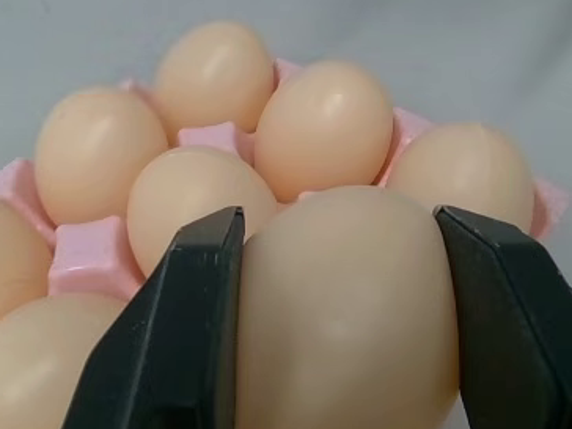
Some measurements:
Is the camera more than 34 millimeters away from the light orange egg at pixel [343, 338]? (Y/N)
Y
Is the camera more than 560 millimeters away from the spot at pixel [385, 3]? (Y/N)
N
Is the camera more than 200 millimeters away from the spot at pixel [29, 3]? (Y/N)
Y
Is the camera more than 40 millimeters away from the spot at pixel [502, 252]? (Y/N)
Y
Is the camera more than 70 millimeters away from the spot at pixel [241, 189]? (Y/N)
Y
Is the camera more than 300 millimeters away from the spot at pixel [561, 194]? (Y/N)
N
